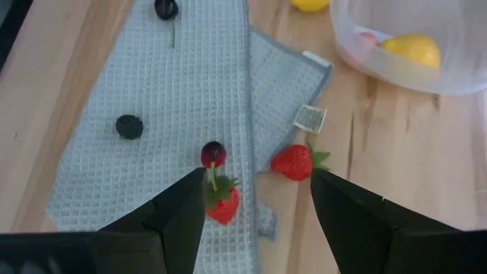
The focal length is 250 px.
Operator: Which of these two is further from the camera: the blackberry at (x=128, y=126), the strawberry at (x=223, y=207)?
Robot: the blackberry
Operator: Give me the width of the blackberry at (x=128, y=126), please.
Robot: 2.3 centimeters
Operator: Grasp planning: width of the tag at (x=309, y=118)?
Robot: 2.7 centimeters
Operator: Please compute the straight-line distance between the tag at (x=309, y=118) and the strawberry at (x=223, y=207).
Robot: 11.5 centimeters
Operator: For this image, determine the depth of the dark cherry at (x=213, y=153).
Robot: 20.7 centimeters
